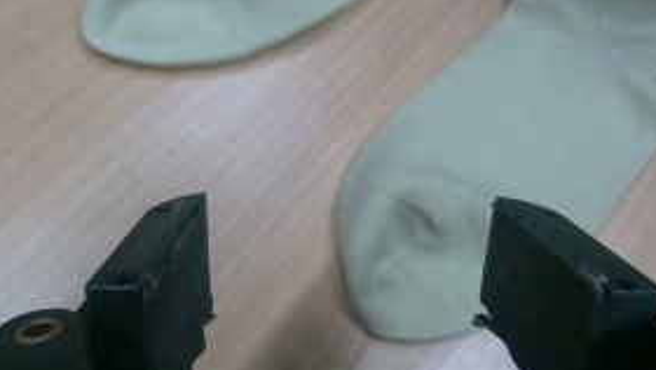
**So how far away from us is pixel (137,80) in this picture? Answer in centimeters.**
16.9 centimeters

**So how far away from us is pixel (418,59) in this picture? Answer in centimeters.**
19.4 centimeters

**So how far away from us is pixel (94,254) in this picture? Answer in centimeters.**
14.0 centimeters

